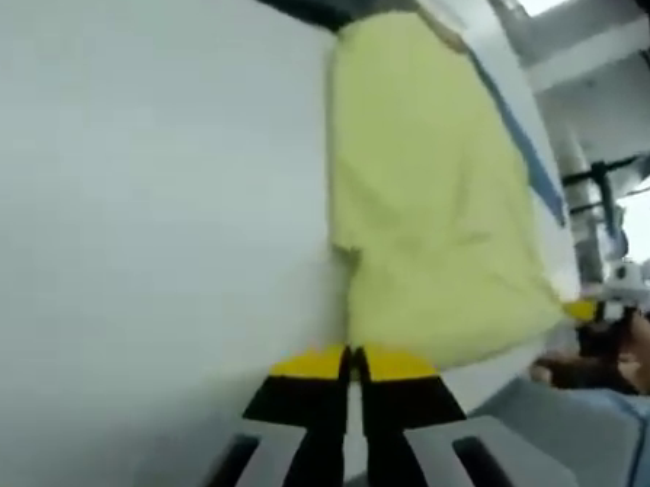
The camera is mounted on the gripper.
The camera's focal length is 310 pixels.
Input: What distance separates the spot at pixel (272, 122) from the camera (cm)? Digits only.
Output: 15
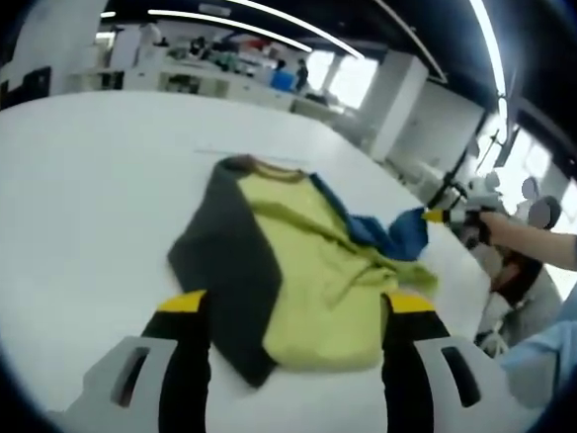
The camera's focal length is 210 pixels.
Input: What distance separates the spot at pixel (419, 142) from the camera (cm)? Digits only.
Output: 400
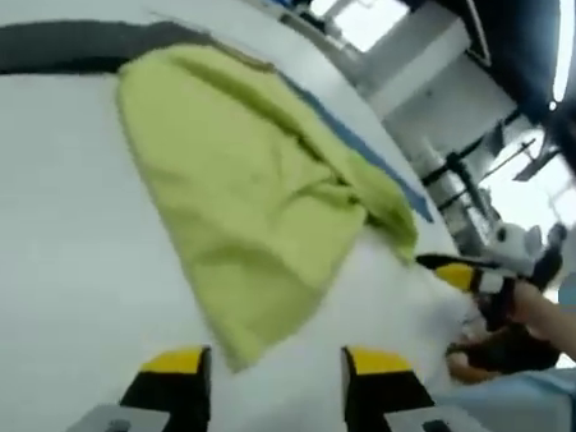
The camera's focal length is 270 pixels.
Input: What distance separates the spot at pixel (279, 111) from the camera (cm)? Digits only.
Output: 29
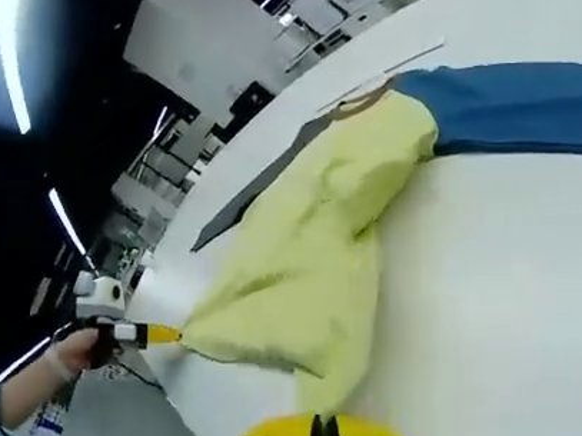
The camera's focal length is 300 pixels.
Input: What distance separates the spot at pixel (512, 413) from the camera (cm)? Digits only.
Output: 8
